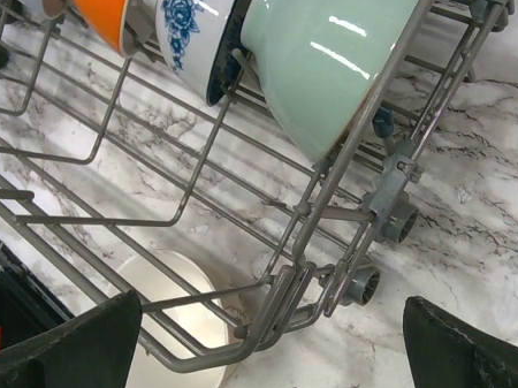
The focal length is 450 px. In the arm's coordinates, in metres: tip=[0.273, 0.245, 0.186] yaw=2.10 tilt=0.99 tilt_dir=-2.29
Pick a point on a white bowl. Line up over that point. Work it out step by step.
White bowl: pixel (203, 6)
Spot straight below the gripper: (394, 286)
Offset right in the picture ≈ -0.055 m
Offset up in the picture ≈ 0.138 m
Picture right, in the arm's axes = (cos(yaw), sin(yaw)) = (cos(2.10), sin(2.10)) = (-0.505, 0.863)
Picture up, in the arm's axes = (-sin(yaw), cos(yaw)) = (-0.863, -0.505)
Move = offset right × picture right + offset up × picture up = -0.055 × (-0.505, 0.863) + 0.138 × (-0.863, -0.505) = (-0.091, -0.117) m
Target = tip + move = (0.273, 0.245) + (-0.091, -0.117) = (0.182, 0.128) m
Length of the move = √((-0.091)² + (-0.117)²) = 0.148 m
Lined up before the move (within 0.02 m)? 0.148 ≥ 0.02, so no
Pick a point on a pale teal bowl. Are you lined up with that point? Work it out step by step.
Pale teal bowl: pixel (322, 29)
Spot straight below the gripper: (394, 286)
Offset right in the picture ≈ 0.007 m (measured parallel to the ground, though from here the point appears left of the landing spot)
Offset up in the picture ≈ 0.111 m
Picture right, in the arm's axes = (cos(yaw), sin(yaw)) = (cos(2.10), sin(2.10)) = (-0.505, 0.863)
Picture up, in the arm's axes = (-sin(yaw), cos(yaw)) = (-0.863, -0.505)
Move = offset right × picture right + offset up × picture up = 0.007 × (-0.505, 0.863) + 0.111 × (-0.863, -0.505) = (-0.099, -0.050) m
Target = tip + move = (0.273, 0.245) + (-0.099, -0.050) = (0.174, 0.195) m
Length of the move = √((-0.099)² + (-0.050)²) = 0.111 m
Lined up (within 0.02 m)? 0.111 ≥ 0.02, so no
